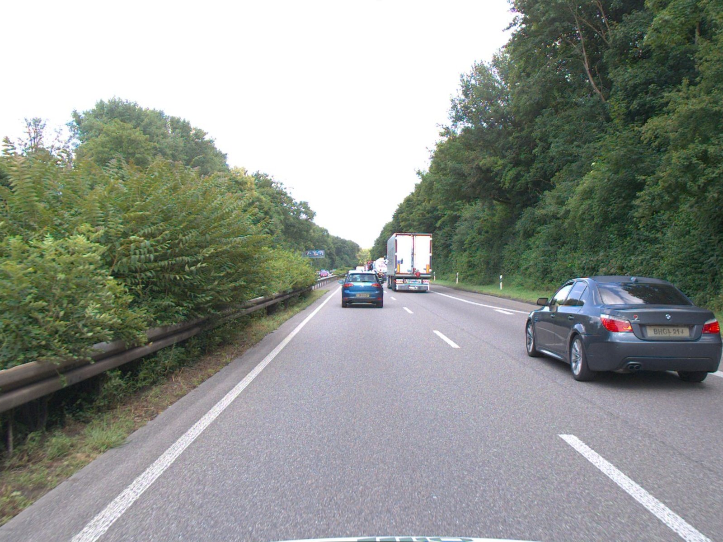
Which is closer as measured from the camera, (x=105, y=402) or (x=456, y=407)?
(x=105, y=402)

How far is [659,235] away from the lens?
28097mm

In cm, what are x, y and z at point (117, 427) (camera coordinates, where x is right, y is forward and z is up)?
(-226, 681, -138)

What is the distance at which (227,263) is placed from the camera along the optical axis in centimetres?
1171

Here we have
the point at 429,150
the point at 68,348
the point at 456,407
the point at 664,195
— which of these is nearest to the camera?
the point at 68,348

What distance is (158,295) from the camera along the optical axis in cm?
991

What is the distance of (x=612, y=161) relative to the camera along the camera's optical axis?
3054 cm

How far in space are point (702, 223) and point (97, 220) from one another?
2175 centimetres

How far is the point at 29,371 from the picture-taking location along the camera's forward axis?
5728 millimetres

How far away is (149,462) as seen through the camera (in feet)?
19.4

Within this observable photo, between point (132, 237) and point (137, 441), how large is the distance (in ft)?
9.43

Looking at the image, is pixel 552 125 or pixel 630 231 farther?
pixel 552 125

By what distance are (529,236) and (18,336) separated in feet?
155

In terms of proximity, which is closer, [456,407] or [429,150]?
[456,407]

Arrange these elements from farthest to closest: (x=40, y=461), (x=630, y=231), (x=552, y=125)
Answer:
(x=552, y=125), (x=630, y=231), (x=40, y=461)

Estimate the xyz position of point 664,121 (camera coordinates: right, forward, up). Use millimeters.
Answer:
(9319, 22271, 4399)

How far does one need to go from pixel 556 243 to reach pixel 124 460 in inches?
1580

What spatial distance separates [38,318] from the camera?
20.0 feet

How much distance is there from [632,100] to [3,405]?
111 ft

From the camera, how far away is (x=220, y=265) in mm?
11206

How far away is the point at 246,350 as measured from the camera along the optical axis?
1391 centimetres

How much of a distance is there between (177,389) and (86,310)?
299 centimetres

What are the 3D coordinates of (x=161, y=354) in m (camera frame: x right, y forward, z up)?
(-2.63, 9.70, -1.05)
